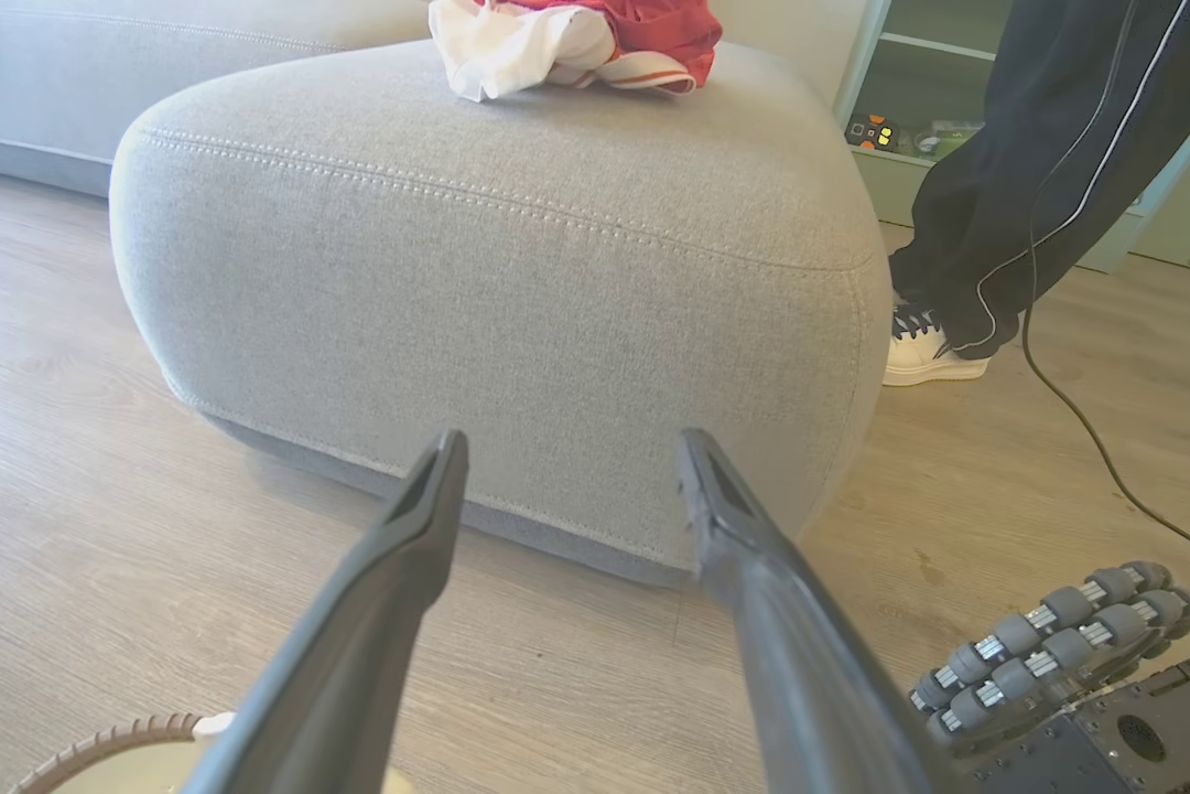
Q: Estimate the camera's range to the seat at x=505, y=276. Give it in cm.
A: 30.5 centimetres
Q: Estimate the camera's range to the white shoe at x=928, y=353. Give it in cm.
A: 83.9 centimetres
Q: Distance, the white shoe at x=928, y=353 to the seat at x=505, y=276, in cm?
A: 78.9 centimetres
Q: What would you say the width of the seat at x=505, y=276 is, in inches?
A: 12.6 inches
